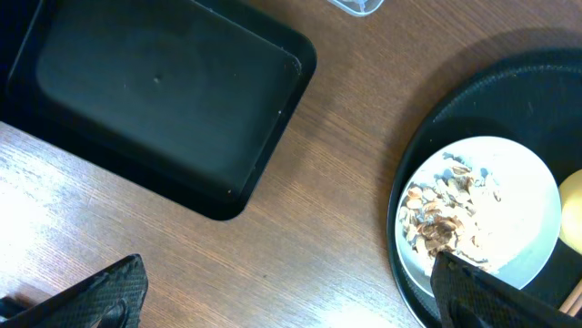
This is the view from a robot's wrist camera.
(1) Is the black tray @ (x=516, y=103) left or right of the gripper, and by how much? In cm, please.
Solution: Estimate: 25.0 cm to the right.
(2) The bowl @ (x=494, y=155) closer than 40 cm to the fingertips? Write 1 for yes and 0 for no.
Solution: 1
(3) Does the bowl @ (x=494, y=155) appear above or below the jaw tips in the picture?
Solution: The bowl @ (x=494, y=155) appears above the jaw tips in the picture.
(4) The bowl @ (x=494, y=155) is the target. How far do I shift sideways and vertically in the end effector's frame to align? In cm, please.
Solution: It's 22.3 cm to the right and 6.0 cm down in the gripper's frame.
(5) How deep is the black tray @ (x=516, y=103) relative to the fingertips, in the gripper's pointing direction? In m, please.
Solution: Looks like 0.252 m.
